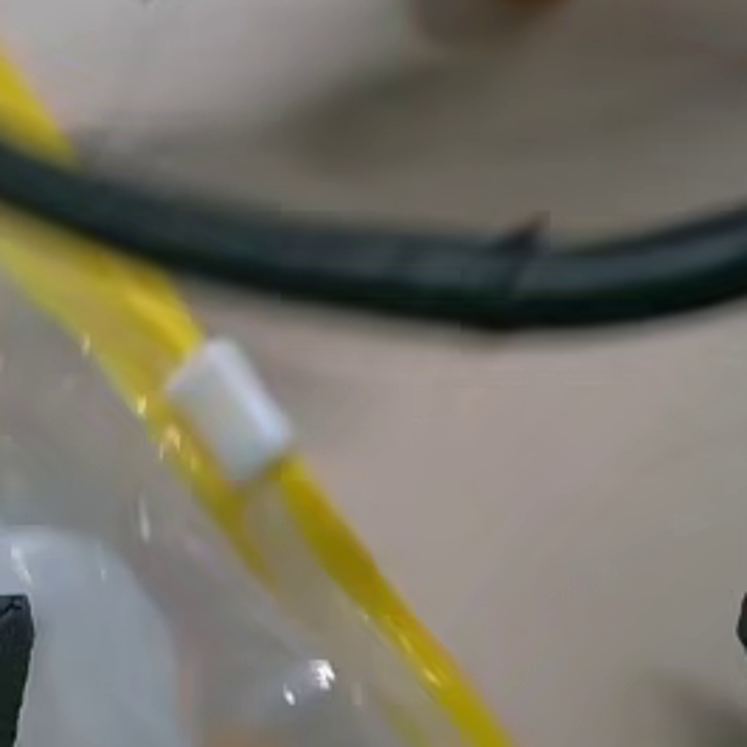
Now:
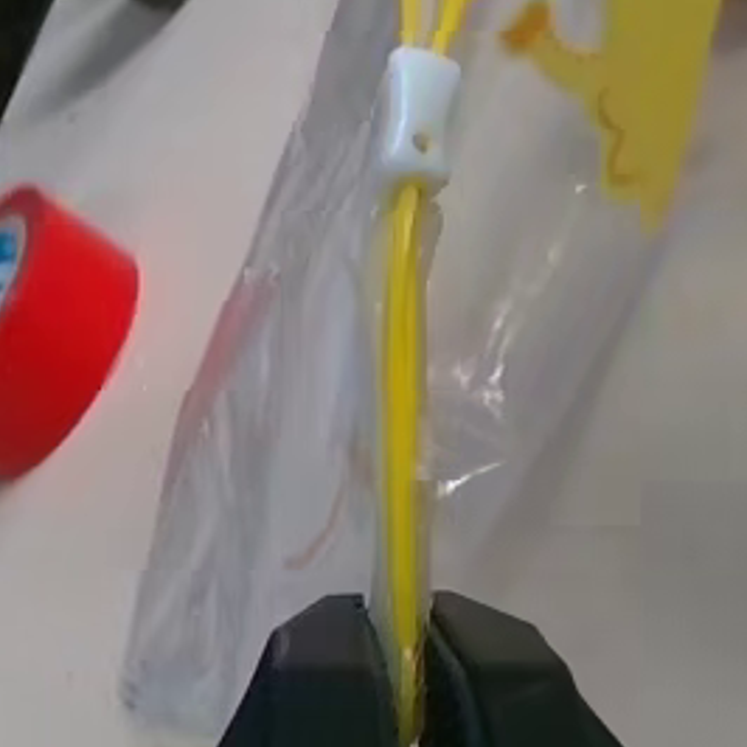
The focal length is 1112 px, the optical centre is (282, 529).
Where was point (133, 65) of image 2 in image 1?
out of view
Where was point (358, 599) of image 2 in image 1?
on the gripper
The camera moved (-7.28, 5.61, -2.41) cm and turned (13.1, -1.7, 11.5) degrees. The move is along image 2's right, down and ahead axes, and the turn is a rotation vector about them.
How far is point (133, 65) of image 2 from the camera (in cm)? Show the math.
Same point in image 1: out of view, so can't triangulate
Depth by eye: about 51.1 cm
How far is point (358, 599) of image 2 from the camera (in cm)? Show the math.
Same point in image 1: it moves with the camera, so can't triangulate
Depth by eye: about 8.8 cm
